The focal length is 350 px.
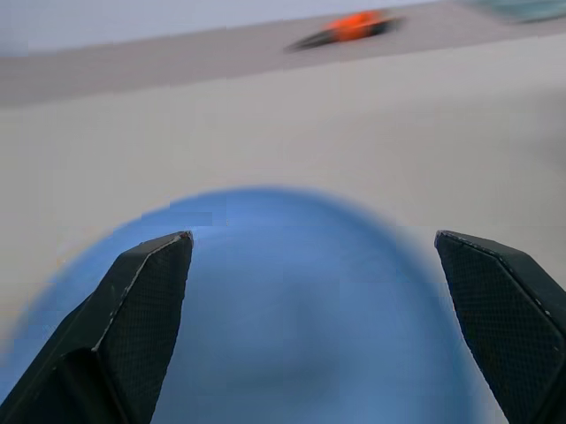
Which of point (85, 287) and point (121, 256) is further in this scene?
point (85, 287)

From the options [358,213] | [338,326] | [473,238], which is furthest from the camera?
[358,213]

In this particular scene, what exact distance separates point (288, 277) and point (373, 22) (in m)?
0.427

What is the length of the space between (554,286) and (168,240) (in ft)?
0.282

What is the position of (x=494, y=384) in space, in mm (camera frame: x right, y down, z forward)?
(46, 37, 74)

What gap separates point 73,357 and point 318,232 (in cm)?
15.1

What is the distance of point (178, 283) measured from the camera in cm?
9.2

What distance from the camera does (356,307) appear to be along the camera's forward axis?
16.2 cm

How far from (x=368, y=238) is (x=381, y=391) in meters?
0.079

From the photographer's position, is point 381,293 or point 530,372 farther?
point 381,293

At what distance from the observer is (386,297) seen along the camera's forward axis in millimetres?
164

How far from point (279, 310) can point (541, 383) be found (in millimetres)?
114

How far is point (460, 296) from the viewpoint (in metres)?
0.090

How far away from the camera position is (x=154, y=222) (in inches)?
7.97

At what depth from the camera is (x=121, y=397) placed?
6.2cm

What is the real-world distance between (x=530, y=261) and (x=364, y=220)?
0.414ft

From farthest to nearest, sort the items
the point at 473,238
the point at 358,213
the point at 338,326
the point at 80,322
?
the point at 358,213 > the point at 338,326 > the point at 473,238 > the point at 80,322

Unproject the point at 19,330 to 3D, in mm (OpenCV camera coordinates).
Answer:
(-125, 56, 163)

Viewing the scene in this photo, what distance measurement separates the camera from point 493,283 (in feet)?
0.246

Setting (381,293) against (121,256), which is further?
(381,293)

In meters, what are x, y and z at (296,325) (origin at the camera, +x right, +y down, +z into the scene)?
(0.006, 0.051, 0.158)

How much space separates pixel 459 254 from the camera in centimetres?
9.0

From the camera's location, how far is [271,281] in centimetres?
17.7
